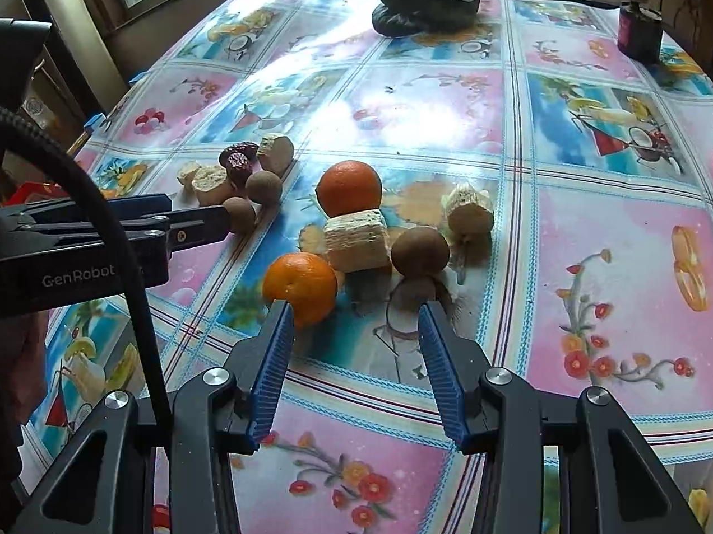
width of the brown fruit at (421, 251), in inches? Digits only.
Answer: 1.0
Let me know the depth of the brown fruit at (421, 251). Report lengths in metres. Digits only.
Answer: 0.149
